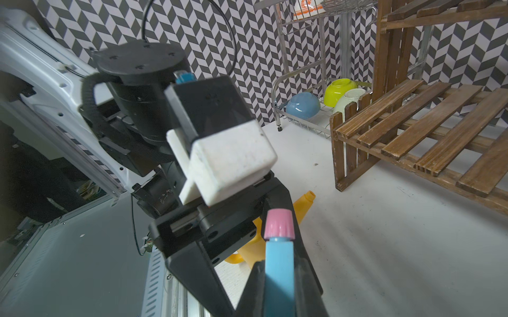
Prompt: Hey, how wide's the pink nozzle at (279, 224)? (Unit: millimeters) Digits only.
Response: 15

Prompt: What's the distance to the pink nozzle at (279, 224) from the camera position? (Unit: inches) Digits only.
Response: 3.7

